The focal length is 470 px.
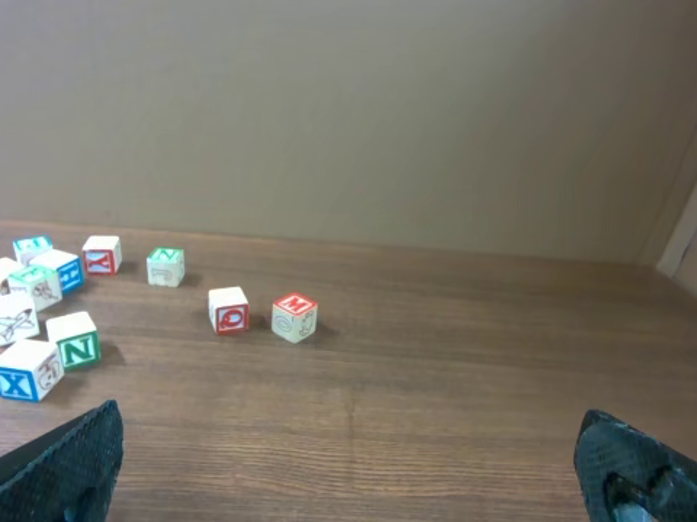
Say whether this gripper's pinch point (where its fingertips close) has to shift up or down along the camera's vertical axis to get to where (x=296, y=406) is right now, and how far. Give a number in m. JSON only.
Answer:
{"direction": "down", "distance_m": 0.076}

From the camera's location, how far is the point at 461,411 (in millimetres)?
372

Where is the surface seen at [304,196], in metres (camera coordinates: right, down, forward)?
(-0.057, -0.083, 0.610)

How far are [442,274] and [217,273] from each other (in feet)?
0.886

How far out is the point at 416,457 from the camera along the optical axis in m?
0.325

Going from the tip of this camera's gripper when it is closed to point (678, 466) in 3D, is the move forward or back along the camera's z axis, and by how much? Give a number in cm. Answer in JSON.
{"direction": "back", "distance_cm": 2.6}

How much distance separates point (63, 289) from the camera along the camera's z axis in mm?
450

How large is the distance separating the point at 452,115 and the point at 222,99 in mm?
276

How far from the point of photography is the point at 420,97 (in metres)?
0.566

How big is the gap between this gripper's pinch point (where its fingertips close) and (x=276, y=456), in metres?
0.242

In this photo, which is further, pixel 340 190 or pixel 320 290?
pixel 340 190

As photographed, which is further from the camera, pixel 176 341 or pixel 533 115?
pixel 533 115

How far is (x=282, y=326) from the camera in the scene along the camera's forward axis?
430 millimetres

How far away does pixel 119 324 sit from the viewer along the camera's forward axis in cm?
42.3

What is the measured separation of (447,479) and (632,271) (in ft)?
1.680

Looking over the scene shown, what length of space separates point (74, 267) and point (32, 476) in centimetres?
44.8

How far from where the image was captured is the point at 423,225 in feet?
2.106

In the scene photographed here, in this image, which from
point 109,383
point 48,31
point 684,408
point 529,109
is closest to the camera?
point 109,383

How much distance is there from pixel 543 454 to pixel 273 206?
0.419m

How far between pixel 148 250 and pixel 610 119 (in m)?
0.595

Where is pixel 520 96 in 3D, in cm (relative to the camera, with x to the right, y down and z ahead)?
(21.1, -20.2, 57.3)

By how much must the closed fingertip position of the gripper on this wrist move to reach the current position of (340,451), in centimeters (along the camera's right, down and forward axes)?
(-0.6, 9.6, 22.8)

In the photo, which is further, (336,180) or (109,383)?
(336,180)

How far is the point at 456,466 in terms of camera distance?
1.057ft

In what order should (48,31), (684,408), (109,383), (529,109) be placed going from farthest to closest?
(529,109) → (48,31) → (684,408) → (109,383)

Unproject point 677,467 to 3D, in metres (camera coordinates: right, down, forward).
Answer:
(0.048, 0.030, 0.068)

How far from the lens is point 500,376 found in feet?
1.372
